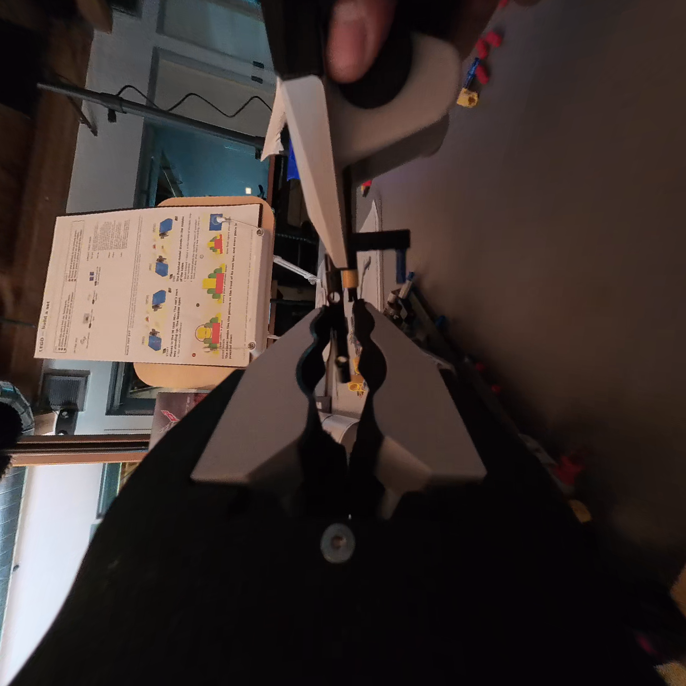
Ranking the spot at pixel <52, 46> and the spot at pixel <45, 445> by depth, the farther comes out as the spot at pixel <52, 46>.
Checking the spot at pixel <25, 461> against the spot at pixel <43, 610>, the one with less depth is the spot at pixel <25, 461>.
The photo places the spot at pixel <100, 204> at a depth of 3.43 metres.
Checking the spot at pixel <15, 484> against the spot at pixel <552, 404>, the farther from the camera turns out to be the spot at pixel <15, 484>.
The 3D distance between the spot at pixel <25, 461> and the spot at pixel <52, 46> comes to 4.61 metres.
